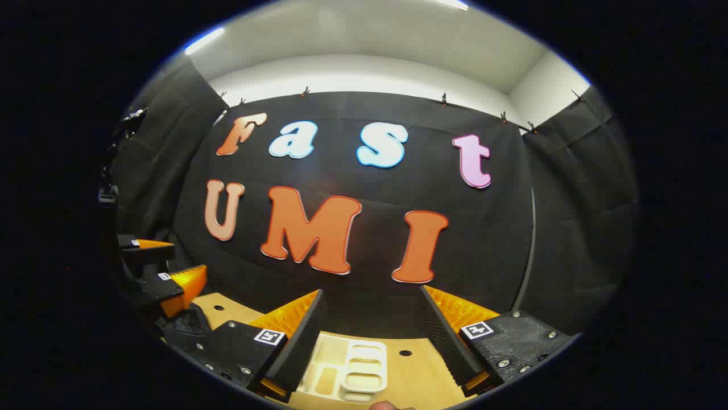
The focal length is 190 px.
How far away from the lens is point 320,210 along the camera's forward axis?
65.7 centimetres

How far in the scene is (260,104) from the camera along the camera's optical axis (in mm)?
836

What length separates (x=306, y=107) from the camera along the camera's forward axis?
787 mm

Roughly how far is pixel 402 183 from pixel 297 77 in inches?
46.31

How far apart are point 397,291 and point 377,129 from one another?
0.749 metres

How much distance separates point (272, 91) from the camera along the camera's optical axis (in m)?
0.904

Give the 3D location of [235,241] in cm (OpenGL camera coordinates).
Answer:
(-57.9, -16.0, -66.0)

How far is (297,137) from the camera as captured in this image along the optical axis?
0.744 m

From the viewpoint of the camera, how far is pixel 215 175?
28.27 inches

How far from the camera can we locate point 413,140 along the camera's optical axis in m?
0.704

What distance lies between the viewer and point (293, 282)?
2.103 ft

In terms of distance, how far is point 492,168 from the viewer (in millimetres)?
661

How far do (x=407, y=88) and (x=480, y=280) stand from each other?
4.308ft

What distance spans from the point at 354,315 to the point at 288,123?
3.401 feet

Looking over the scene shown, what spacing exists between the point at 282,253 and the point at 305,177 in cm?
35.0

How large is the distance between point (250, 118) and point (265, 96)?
28.4 centimetres

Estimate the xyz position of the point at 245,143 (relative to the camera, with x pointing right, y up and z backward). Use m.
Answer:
(-0.627, 0.395, -0.756)

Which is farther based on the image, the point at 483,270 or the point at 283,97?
the point at 283,97

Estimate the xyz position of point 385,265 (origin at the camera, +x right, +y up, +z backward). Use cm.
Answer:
(7.2, -22.4, -62.3)

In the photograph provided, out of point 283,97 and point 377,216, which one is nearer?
point 377,216
